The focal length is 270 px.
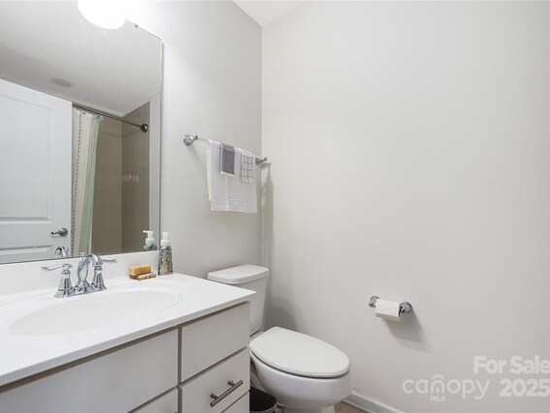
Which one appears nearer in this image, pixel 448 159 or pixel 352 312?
pixel 448 159

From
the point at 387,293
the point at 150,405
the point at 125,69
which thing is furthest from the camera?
the point at 387,293

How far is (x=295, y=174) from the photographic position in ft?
5.88

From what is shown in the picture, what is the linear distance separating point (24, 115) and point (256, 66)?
1448 mm

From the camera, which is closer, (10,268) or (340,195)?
(10,268)

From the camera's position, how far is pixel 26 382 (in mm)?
470

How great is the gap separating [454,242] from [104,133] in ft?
5.38

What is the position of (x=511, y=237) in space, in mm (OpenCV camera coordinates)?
(987, 130, 1171)

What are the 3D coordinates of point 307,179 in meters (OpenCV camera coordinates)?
(0.21, -0.17, 1.74)

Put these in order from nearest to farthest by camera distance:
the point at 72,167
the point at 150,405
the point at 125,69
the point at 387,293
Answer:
the point at 150,405, the point at 72,167, the point at 125,69, the point at 387,293

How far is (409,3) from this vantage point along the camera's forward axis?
1.40m

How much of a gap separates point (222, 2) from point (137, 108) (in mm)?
966

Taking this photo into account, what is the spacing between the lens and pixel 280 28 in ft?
6.21

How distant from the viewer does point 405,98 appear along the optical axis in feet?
4.63

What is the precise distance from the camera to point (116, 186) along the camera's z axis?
1.17 m

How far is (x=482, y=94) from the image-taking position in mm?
1230

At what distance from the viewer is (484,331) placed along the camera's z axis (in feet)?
3.99

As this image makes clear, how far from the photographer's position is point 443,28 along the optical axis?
51.9 inches

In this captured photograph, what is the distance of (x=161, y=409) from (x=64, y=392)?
26 cm

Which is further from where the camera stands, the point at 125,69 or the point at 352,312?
the point at 352,312

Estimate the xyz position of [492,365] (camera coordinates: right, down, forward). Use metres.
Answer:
(0.94, 0.69, 1.21)

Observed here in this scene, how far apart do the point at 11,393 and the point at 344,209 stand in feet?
4.78

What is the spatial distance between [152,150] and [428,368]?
5.58 ft
